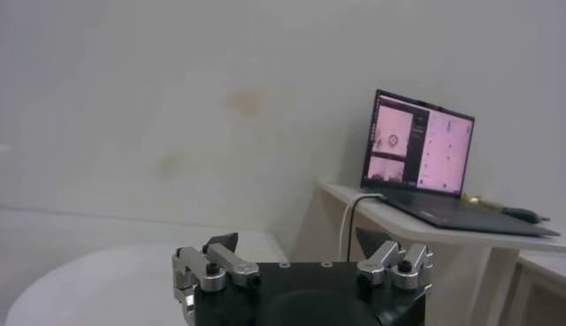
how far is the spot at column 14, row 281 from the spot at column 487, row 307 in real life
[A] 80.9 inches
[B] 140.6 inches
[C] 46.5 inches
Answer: [C] 46.5 inches
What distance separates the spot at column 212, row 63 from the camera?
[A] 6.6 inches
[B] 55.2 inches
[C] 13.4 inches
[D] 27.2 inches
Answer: [D] 27.2 inches
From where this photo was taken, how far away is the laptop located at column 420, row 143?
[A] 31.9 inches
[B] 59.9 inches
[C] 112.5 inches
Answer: [A] 31.9 inches
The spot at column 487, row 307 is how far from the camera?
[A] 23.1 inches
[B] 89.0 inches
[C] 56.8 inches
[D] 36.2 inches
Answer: [D] 36.2 inches
